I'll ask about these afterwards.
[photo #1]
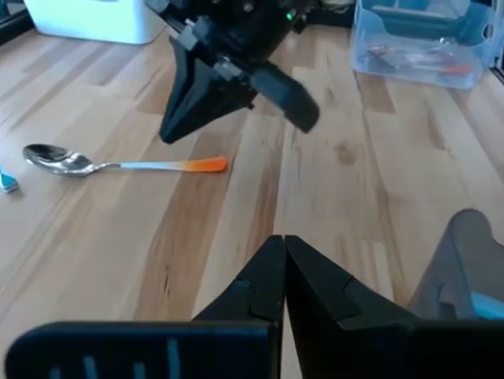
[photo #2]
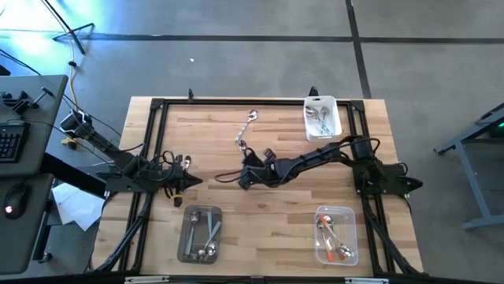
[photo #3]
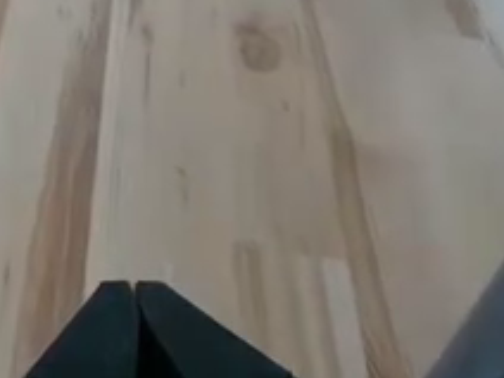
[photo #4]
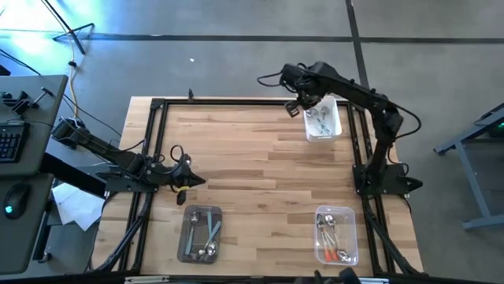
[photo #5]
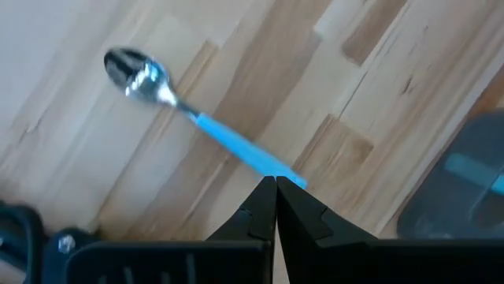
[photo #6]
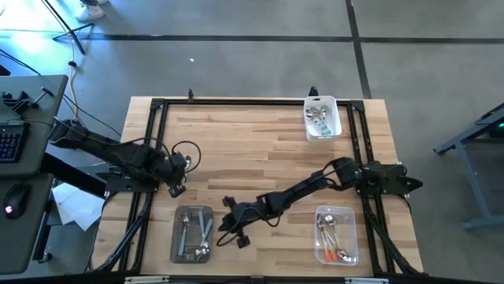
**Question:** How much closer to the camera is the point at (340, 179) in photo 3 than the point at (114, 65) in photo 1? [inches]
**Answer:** 6.1 inches

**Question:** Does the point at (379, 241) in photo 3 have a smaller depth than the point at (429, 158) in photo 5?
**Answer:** nope

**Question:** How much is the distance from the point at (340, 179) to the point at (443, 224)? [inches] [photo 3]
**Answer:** ~1.5 inches

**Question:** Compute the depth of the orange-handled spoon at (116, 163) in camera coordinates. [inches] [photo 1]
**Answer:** ~12.1 inches

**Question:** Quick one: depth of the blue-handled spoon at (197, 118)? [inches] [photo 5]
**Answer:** ~6.8 inches

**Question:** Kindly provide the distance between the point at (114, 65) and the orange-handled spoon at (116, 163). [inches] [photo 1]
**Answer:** ~8.4 inches

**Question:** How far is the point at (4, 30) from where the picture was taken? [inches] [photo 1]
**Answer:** ~19.0 inches

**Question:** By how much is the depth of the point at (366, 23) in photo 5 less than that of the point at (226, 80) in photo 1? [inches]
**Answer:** 2.9 inches

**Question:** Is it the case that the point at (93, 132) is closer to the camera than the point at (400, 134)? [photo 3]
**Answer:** yep

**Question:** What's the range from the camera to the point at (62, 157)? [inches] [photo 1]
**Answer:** ~11.6 inches

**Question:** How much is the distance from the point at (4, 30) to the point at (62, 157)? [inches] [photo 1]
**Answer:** ~13.0 inches

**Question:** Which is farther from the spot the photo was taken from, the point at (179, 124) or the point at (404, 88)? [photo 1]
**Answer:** the point at (404, 88)

